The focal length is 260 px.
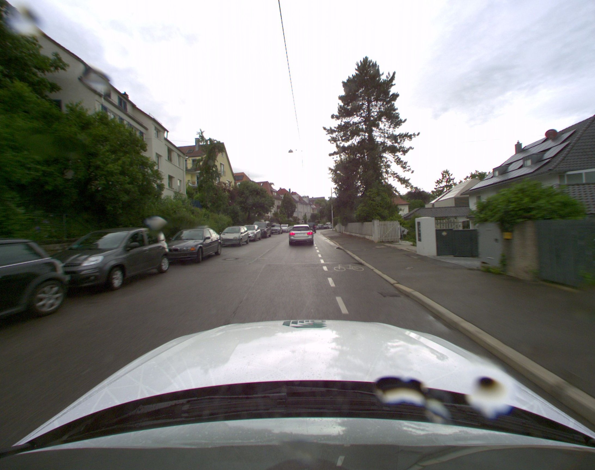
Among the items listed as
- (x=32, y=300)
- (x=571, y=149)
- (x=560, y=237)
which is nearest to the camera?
(x=32, y=300)

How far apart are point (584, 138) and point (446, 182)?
59.8 meters

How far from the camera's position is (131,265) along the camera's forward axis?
23.6 feet

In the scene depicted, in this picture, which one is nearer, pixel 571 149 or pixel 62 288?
pixel 62 288

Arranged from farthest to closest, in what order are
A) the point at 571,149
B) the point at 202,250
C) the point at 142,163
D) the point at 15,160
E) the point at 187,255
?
the point at 571,149
the point at 142,163
the point at 202,250
the point at 187,255
the point at 15,160

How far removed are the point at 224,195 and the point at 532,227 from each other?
1203 inches

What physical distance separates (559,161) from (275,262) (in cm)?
2219

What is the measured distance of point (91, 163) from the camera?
11425mm

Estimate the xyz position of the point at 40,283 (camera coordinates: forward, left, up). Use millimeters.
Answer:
(4716, 4485, -834)

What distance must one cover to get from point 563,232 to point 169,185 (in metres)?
30.7

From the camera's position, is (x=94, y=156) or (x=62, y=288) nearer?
(x=62, y=288)

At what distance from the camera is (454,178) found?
237 ft

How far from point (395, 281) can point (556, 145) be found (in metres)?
26.0

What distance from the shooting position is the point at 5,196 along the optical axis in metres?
7.30

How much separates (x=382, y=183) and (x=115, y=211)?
69.3 ft

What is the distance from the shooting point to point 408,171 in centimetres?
2522

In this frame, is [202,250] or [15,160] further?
[202,250]

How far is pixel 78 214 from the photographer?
1298 centimetres

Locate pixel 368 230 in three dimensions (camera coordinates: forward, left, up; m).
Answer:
(19.96, -5.37, 0.34)

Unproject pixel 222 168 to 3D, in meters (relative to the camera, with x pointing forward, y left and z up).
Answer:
(50.03, 14.32, 12.71)

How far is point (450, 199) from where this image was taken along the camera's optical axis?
40903 millimetres

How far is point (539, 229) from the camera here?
5.38m

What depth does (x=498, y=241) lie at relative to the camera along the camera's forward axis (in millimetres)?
6334
